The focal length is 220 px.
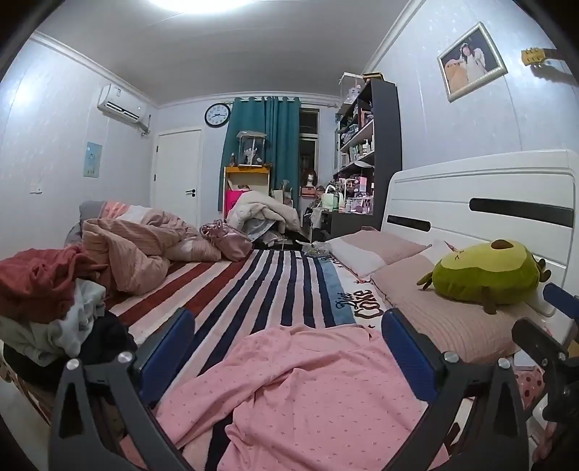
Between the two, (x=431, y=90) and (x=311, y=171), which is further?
(x=311, y=171)

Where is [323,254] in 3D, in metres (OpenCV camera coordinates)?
(0.228, 0.058, 1.408)

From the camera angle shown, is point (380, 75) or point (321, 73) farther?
point (321, 73)

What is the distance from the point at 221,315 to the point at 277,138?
291.7 centimetres

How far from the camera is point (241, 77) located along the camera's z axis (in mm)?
2447

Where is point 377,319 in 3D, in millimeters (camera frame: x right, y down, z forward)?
(282, 232, 635)

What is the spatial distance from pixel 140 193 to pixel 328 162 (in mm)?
2987

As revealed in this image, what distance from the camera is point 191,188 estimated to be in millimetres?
3153

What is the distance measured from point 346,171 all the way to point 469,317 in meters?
2.478

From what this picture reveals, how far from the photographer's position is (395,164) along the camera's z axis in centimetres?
159.5

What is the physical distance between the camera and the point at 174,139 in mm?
2998

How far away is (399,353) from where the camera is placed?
9.1 cm

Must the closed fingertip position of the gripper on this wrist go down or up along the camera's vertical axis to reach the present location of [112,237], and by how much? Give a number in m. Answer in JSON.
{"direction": "up", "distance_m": 0.061}

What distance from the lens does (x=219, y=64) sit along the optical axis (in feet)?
6.763

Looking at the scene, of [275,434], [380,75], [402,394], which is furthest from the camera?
[380,75]

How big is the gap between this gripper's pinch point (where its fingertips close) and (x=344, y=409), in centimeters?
31.5

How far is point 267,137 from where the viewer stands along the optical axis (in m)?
2.949

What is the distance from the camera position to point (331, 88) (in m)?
2.676

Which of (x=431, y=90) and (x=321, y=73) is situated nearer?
(x=431, y=90)

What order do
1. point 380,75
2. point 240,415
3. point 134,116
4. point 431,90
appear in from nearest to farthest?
1. point 240,415
2. point 431,90
3. point 380,75
4. point 134,116

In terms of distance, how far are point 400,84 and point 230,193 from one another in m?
2.444

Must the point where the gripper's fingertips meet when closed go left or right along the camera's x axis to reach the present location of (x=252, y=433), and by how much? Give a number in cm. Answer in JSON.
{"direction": "left", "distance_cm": 5.0}

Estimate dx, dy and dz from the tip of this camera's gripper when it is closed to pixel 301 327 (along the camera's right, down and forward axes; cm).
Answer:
(3.9, 19.2, 45.3)

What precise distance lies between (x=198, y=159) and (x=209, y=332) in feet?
10.570

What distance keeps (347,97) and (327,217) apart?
1.611 metres

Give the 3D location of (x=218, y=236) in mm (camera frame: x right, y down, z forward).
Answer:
(-379, -49, 1162)

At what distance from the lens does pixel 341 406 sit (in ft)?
1.003
